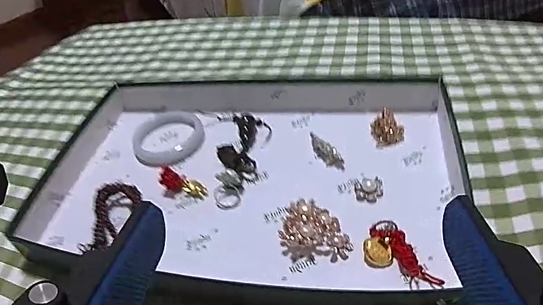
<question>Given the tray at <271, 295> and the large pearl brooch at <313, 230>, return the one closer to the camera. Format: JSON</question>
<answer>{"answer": "tray"}</answer>
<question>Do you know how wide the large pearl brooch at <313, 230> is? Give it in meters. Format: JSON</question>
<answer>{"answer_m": 0.042}</answer>
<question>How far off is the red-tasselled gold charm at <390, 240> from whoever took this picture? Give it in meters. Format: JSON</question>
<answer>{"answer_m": 0.261}</answer>
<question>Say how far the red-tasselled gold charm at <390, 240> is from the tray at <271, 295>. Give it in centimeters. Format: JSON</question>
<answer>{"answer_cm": 8.8}</answer>
